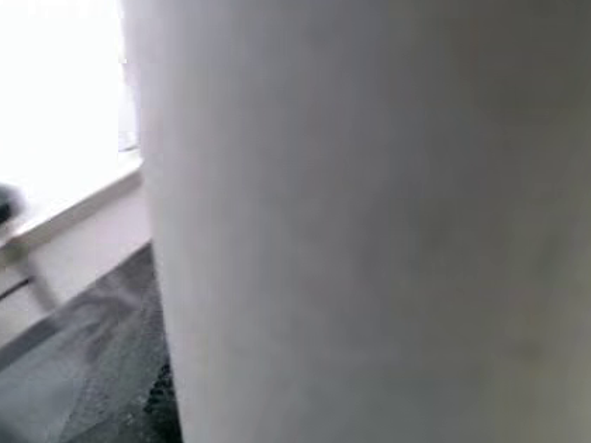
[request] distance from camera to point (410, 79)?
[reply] Roughly 4.0cm
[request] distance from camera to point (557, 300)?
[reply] Roughly 4.8cm
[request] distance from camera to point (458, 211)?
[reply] Roughly 4.4cm
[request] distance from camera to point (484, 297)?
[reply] Roughly 4.8cm
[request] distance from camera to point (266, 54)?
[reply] Roughly 4.1cm
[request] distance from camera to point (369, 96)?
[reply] Roughly 4.1cm
